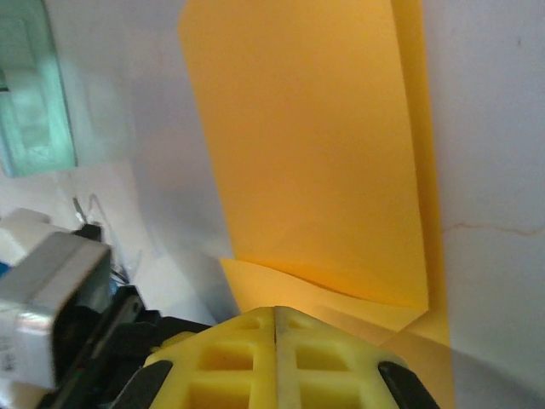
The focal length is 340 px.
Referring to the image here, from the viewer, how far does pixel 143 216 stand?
0.289m

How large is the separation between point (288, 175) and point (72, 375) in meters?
0.133

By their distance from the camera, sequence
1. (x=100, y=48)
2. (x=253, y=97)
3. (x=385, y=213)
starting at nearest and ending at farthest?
(x=385, y=213) < (x=253, y=97) < (x=100, y=48)

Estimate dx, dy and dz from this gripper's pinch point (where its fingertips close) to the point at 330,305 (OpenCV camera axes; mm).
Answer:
(20, 2, 25)

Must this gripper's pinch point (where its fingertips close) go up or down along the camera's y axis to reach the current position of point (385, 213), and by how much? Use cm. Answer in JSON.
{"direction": "up", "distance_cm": 3.1}

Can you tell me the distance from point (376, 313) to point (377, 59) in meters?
0.072

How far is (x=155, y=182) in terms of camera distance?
238mm

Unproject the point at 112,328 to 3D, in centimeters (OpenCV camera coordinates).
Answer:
(-8.4, 6.6, 17.6)

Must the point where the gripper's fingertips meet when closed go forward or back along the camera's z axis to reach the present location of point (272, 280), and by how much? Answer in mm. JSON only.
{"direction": "forward", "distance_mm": 50}

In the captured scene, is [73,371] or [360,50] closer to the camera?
[360,50]

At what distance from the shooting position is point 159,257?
0.280 metres

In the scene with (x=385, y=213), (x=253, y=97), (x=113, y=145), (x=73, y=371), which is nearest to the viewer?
(x=385, y=213)

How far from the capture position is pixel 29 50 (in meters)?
0.414

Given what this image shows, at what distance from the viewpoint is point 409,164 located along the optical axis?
0.081 m

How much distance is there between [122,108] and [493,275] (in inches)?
10.44

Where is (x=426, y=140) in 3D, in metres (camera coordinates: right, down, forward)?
(0.035, -0.015, 0.076)

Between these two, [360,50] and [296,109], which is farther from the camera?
[296,109]

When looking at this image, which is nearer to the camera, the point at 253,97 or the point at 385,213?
the point at 385,213

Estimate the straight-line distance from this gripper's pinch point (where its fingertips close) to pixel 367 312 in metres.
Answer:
0.031

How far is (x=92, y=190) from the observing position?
1.556ft

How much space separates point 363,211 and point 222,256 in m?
0.102

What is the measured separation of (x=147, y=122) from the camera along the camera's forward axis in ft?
0.725

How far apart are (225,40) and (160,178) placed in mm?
124

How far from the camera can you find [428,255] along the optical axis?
83 millimetres

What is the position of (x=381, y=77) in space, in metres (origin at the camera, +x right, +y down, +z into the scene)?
(0.027, -0.031, 0.081)

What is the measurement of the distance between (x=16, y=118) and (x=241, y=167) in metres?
0.450

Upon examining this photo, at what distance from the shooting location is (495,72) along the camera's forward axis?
62mm
